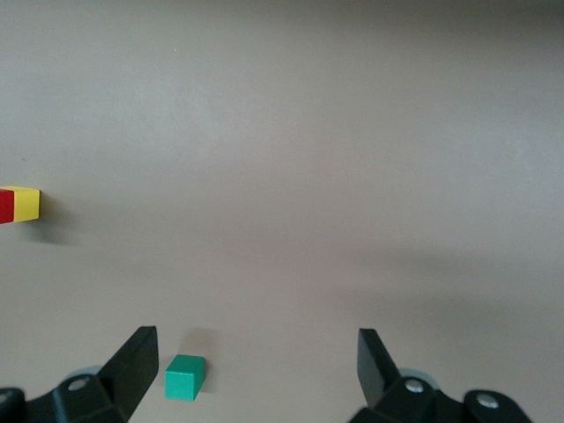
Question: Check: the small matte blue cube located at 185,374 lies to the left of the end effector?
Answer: Yes.

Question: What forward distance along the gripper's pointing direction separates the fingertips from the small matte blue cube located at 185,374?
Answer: The forward distance from the fingertips along the tool axis to the small matte blue cube located at 185,374 is 0.349 m.

